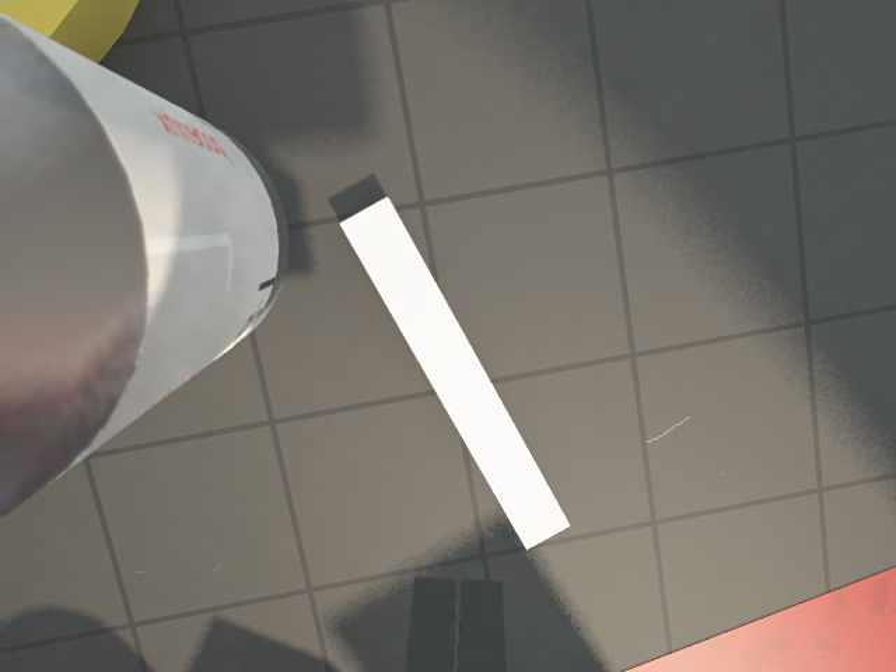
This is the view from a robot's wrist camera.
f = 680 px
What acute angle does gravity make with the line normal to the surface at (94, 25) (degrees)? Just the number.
90
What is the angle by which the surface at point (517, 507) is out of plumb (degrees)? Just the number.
90
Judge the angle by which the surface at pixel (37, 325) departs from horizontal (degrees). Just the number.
60
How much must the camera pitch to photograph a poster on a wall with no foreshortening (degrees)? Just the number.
80
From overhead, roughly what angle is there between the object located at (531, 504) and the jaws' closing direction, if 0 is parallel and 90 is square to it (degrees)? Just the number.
60
